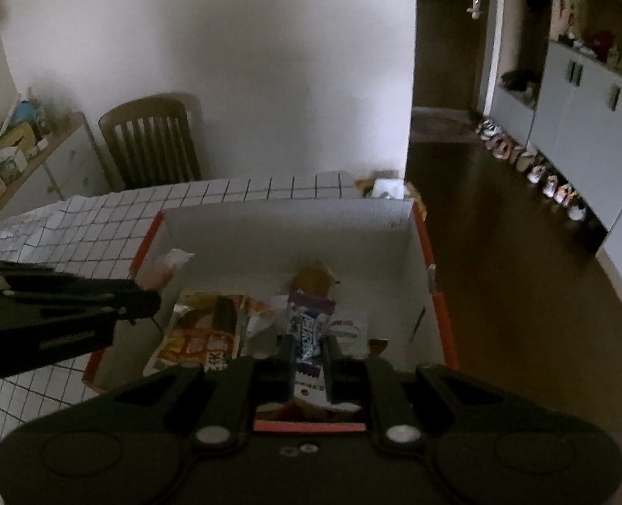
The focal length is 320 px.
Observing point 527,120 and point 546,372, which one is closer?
point 546,372

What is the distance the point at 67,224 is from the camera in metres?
0.519

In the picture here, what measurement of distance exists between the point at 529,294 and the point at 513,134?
150.7cm

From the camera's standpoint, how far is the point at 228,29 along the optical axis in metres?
0.835

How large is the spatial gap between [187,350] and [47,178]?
1.028 m

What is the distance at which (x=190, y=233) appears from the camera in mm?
348

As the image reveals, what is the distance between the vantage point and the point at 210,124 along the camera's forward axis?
1090 millimetres

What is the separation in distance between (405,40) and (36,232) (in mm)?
1165

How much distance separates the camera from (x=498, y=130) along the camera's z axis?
2.084 m

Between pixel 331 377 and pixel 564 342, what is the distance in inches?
55.69

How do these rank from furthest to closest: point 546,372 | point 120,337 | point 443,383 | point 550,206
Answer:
point 550,206 → point 546,372 → point 120,337 → point 443,383

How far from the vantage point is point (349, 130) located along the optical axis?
1.121m

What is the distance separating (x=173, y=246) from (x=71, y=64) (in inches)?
45.04

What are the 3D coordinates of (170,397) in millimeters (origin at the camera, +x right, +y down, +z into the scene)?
(-34, 35, 67)

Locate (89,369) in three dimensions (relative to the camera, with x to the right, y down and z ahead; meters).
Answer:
(-0.175, 0.090, 0.198)

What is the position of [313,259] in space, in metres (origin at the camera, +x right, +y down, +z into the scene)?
(0.002, 0.008, 0.369)

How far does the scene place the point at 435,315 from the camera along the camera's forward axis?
0.223 m

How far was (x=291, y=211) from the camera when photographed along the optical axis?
1.070 feet

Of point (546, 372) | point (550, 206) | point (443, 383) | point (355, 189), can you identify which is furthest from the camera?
point (550, 206)

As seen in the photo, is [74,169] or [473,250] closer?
[74,169]

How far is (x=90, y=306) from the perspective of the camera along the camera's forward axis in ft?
0.404

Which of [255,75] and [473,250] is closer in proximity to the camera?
[255,75]
